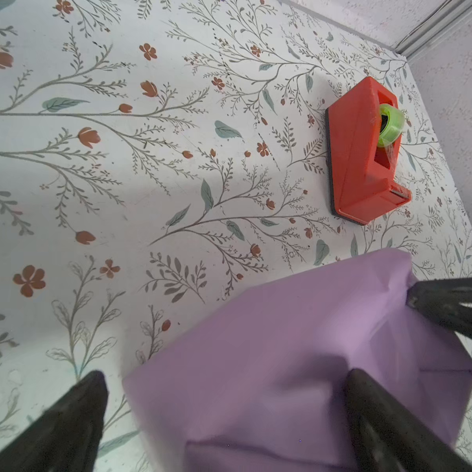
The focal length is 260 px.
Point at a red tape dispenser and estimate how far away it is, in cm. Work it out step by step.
Position in the image: (364, 117)
Edge pixels: (360, 81), (373, 219)
Size in the image = √((373 - 360)² + (219 - 81)²) = 139 px
True size ≈ 15.8 cm
Depth = focal length × true size / size in the image = 260 × 15.8 / 139 = 29.6 cm
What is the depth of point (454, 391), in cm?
11.4
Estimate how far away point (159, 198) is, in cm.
22.0
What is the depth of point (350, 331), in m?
0.10
